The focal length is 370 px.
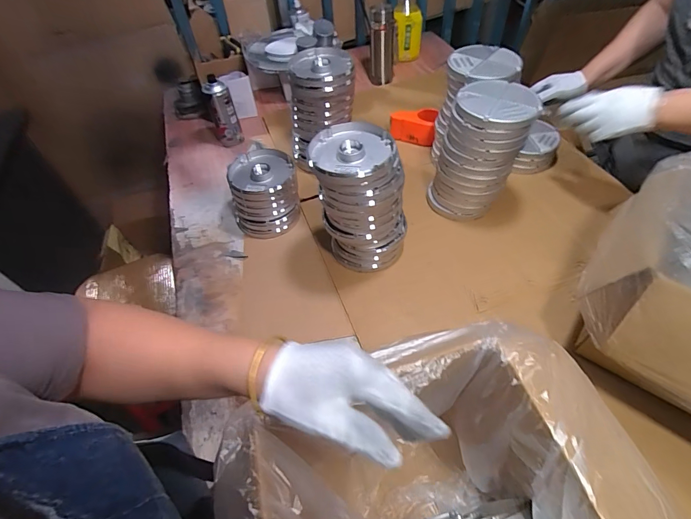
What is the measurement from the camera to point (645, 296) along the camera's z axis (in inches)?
16.65

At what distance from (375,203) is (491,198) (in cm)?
27.5

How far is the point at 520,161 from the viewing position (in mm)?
800

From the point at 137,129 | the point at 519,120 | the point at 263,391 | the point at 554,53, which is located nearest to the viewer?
the point at 263,391

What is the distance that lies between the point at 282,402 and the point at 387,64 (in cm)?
108.7

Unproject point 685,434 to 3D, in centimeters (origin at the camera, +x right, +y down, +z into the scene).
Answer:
(45.7, 23.5, 50.1)

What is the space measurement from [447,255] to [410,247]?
0.246 feet

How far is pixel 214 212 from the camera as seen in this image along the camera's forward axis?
82.2 centimetres

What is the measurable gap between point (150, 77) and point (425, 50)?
88.4cm

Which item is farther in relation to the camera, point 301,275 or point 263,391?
point 301,275

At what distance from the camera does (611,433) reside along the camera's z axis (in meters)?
0.35

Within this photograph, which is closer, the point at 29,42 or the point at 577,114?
the point at 577,114

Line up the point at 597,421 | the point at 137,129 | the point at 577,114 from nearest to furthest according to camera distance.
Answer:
the point at 597,421 → the point at 577,114 → the point at 137,129

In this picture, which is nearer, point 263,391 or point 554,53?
point 263,391

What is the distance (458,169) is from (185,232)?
1.867ft

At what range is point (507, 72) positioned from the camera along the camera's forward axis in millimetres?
680

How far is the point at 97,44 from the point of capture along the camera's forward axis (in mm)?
1041

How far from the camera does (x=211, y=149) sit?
0.96 meters

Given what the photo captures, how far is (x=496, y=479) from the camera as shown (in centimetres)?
42.7

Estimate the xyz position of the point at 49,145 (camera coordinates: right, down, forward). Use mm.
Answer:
(-920, -354, 1156)

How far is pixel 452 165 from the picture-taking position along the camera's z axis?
2.250ft

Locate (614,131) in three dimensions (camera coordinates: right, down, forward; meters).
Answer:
(0.458, -0.217, 0.634)

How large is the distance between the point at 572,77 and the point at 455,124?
0.37m
